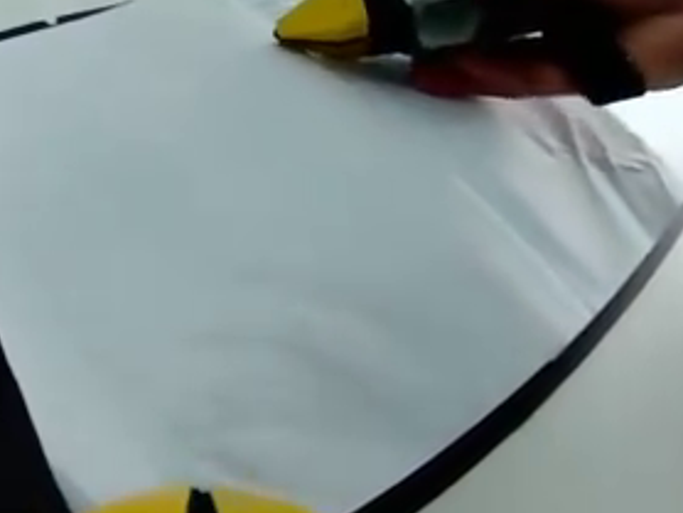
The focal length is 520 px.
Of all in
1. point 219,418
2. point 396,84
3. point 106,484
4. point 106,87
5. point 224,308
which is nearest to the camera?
point 106,484

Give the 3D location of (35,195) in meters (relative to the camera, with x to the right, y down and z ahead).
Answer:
(-0.111, -0.023, 0.166)

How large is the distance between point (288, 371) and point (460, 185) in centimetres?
11.7

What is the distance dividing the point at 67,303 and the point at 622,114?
0.40m

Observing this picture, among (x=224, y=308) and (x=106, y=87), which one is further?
(x=106, y=87)

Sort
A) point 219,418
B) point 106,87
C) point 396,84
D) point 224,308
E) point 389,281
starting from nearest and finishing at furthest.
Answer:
1. point 219,418
2. point 224,308
3. point 389,281
4. point 106,87
5. point 396,84

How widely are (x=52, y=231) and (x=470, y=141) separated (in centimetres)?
19.0

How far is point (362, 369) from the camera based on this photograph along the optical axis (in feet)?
0.50

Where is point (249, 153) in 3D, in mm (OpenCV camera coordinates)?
(-36, -42, 204)

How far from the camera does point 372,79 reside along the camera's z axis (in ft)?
0.86

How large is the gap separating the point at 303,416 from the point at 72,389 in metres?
0.07

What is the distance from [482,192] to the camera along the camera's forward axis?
21.9cm

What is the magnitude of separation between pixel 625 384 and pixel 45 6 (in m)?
0.39

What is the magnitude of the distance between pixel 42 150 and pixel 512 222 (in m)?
0.20

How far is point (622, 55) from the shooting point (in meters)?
0.21

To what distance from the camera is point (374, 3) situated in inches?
8.65

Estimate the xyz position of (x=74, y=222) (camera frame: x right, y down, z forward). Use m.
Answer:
(-0.092, -0.012, 0.162)

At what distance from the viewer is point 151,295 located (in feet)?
0.49

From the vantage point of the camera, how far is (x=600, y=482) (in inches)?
5.96

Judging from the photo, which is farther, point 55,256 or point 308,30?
point 308,30

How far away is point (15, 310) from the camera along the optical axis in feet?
0.44

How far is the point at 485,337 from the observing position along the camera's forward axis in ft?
0.56
